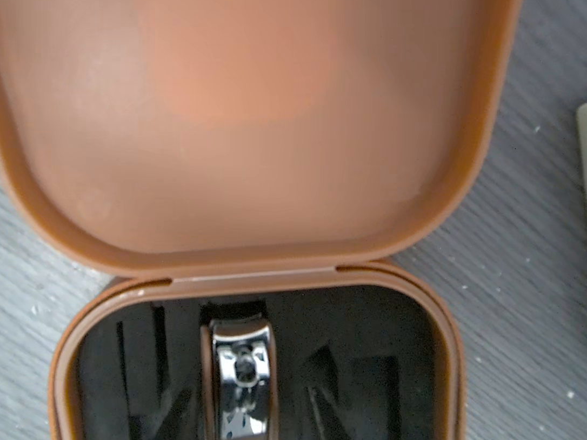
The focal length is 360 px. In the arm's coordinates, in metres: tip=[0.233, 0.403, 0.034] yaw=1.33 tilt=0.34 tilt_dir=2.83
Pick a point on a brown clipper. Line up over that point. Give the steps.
Brown clipper: at (242, 405)
Going straight down, the gripper lands at: (266, 404)
Gap right in the picture ≈ -0.006 m
Gap up in the picture ≈ 0.010 m
Picture right, in the arm's axes = (cos(yaw), sin(yaw)) = (cos(1.33), sin(1.33)) = (0.238, 0.971)
Picture up, in the arm's axes = (-sin(yaw), cos(yaw)) = (-0.971, 0.238)
Move = gap right * picture right + gap up * picture up = -0.006 * (0.238, 0.971) + 0.010 * (-0.971, 0.238) = (-0.011, -0.003) m
Goal = tip + move = (0.233, 0.403) + (-0.011, -0.003) = (0.222, 0.400) m
Distance to move = sqrt((-0.011)^2 + (-0.003)^2) = 0.011 m
Already lined up (within 0.02 m)? 0.011 < 0.02, so yes
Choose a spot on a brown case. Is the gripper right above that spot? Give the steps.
Brown case: at (234, 67)
Going straight down, the gripper lands at: (266, 404)
Gap right in the picture ≈ -0.008 m
Gap up in the picture ≈ 0.077 m
Picture right, in the arm's axes = (cos(yaw), sin(yaw)) = (cos(1.33), sin(1.33)) = (0.238, 0.971)
Picture up, in the arm's axes = (-sin(yaw), cos(yaw)) = (-0.971, 0.238)
Move = gap right * picture right + gap up * picture up = -0.008 * (0.238, 0.971) + 0.077 * (-0.971, 0.238) = (-0.077, 0.011) m
Goal = tip + move = (0.233, 0.403) + (-0.077, 0.011) = (0.156, 0.414) m
Distance to move = sqrt((-0.077)^2 + 0.011^2) = 0.078 m
Lined up (within 0.02 m)? 0.078 >= 0.02, so no
